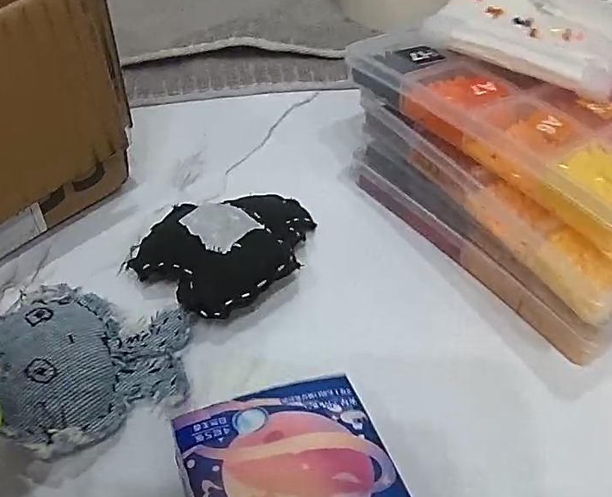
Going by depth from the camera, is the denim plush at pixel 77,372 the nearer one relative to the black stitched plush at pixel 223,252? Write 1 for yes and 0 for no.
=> 1
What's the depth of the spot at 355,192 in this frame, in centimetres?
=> 26.9
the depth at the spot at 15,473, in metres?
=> 0.175
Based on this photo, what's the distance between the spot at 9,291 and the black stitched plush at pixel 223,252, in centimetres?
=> 9.0
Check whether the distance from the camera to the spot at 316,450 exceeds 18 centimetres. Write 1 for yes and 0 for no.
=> 0
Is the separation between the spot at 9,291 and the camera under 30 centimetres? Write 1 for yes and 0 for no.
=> 1
